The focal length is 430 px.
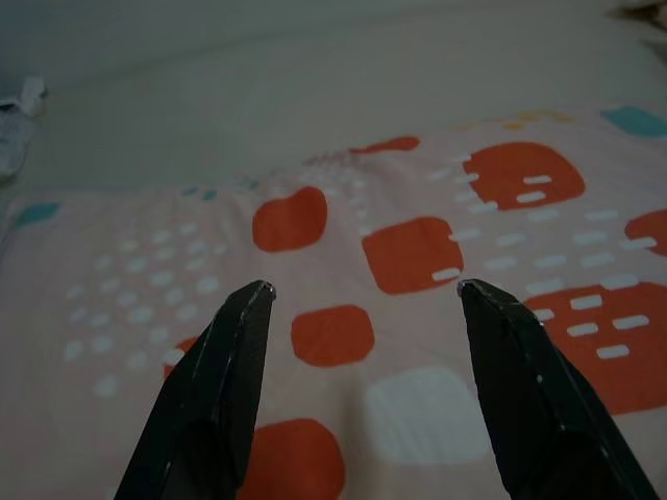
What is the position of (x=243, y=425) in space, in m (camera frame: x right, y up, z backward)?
(-0.017, -0.033, -0.081)

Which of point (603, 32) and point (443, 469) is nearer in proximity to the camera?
point (443, 469)

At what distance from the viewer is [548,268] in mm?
247

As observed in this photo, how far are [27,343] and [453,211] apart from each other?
0.30 meters

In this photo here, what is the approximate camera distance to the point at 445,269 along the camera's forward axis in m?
0.26

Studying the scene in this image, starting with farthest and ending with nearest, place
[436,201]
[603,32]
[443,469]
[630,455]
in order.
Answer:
1. [603,32]
2. [436,201]
3. [443,469]
4. [630,455]

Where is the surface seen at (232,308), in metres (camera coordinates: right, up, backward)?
(-0.022, -0.012, -0.091)

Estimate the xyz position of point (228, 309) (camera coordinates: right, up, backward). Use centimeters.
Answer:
(-2.2, -1.3, -9.1)

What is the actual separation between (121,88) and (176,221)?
0.61 meters

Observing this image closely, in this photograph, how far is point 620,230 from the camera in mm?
254

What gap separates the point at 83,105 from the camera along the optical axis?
791mm

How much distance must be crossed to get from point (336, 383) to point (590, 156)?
0.24 m

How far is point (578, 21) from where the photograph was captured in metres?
0.80

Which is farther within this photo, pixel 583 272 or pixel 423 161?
pixel 423 161

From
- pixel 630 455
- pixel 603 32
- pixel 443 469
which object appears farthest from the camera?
pixel 603 32

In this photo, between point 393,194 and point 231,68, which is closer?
point 393,194

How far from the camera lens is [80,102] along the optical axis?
0.80 meters

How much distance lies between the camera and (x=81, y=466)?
238 mm

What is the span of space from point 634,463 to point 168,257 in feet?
0.99

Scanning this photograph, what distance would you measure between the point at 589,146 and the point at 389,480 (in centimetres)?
26.6

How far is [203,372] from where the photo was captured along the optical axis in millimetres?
74

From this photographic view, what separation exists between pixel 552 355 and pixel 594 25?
0.95 metres

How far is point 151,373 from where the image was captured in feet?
0.84
